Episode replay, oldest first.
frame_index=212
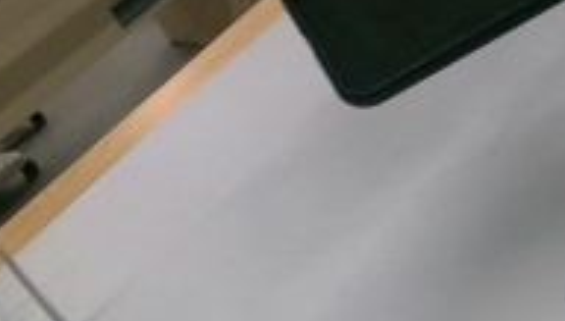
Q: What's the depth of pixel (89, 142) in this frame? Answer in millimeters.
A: approx. 1968mm
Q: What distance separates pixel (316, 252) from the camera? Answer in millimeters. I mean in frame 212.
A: approx. 341mm
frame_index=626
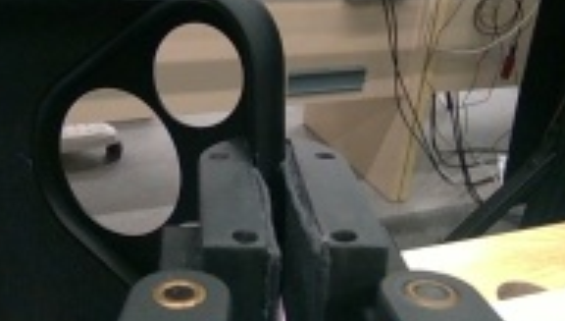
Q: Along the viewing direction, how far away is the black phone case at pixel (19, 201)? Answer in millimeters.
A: approx. 151mm
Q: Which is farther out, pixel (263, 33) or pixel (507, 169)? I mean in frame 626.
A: pixel (507, 169)
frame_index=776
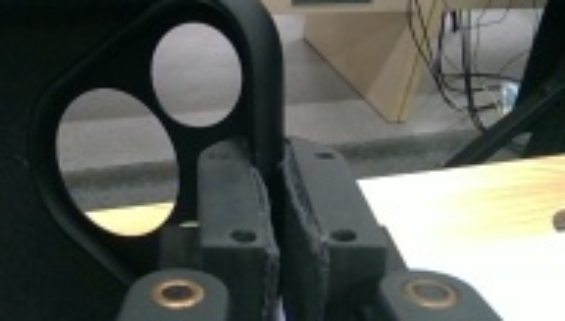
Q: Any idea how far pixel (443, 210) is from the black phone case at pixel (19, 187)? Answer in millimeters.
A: approx. 346mm
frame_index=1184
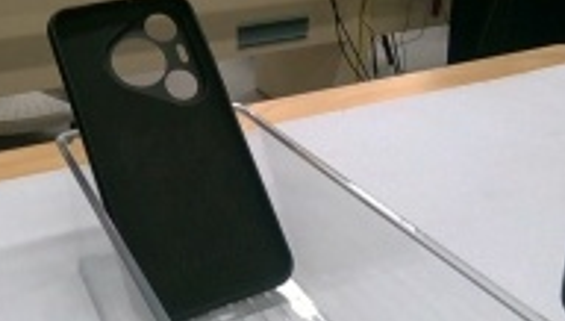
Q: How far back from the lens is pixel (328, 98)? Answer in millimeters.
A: approx. 626mm
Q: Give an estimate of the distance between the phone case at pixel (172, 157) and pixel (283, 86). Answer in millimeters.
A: approx. 1900mm
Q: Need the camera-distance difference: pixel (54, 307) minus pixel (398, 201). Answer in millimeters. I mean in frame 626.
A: approx. -1734mm
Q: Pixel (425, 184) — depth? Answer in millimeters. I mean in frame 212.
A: approx. 347mm
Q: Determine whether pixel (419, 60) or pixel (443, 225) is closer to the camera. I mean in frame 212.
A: pixel (419, 60)
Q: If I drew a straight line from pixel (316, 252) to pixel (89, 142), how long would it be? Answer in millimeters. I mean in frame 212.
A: approx. 1748mm
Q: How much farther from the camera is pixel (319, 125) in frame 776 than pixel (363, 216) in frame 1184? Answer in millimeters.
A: 1509mm
